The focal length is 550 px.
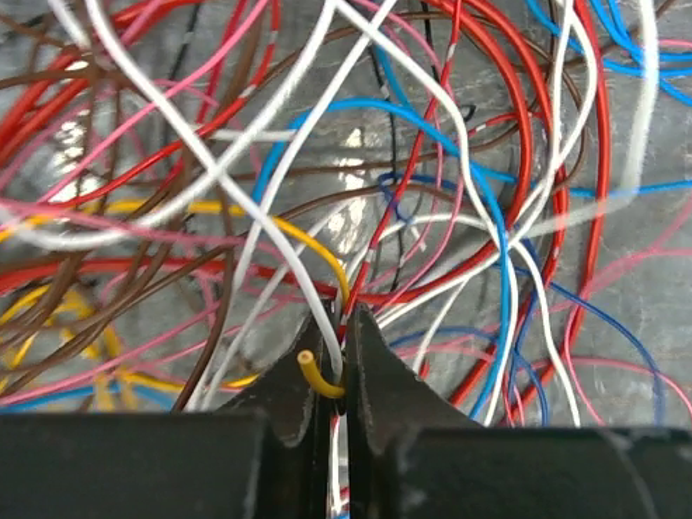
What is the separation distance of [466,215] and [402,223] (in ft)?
0.066

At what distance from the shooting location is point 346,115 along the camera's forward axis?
148mm

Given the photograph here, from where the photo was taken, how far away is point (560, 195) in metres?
0.169

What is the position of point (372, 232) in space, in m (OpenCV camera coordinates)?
(0.008, -0.008, 0.161)

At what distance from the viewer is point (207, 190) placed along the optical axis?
0.478 ft

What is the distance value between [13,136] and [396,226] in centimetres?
10.1

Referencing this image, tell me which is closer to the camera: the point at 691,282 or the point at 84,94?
the point at 84,94

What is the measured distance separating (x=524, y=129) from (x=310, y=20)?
0.218 feet

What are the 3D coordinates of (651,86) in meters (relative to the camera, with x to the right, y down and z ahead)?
(0.094, -0.053, 0.166)

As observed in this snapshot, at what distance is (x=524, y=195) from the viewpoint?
164mm

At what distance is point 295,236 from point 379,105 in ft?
0.135

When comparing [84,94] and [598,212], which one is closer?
[84,94]

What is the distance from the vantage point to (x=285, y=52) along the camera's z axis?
0.462 feet

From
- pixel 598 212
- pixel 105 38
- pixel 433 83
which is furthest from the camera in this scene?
pixel 598 212

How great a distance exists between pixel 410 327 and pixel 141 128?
9.8 centimetres

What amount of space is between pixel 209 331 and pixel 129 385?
0.094 feet

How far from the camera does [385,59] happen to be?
14.5cm

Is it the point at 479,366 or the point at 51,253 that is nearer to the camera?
the point at 51,253

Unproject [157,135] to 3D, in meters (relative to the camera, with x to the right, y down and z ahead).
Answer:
(-0.048, -0.032, 0.141)

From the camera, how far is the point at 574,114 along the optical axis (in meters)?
0.162

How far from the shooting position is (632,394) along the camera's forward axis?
20.8cm

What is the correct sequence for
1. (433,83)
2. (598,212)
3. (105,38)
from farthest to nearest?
1. (598,212)
2. (433,83)
3. (105,38)

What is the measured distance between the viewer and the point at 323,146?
149mm
